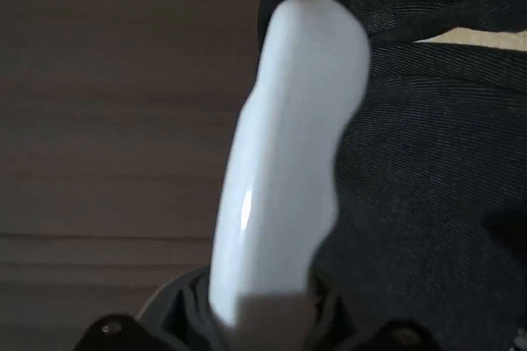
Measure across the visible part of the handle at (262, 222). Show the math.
Real span ≈ 2.6 cm
Edges: (218, 213), (325, 236)
Span in the image = √((325 − 218)² + (236 − 213)²) = 109 px
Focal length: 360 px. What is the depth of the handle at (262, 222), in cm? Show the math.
Distance = focal length × real span ÷ span in the image = 360 × 2.6 ÷ 109 = 8.6 cm
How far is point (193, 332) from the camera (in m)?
0.082
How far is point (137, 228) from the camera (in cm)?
114.1
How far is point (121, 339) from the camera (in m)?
0.073
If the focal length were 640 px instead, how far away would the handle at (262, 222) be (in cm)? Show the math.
Distance = focal length × real span ÷ span in the image = 640 × 2.6 ÷ 109 = 15.3 cm
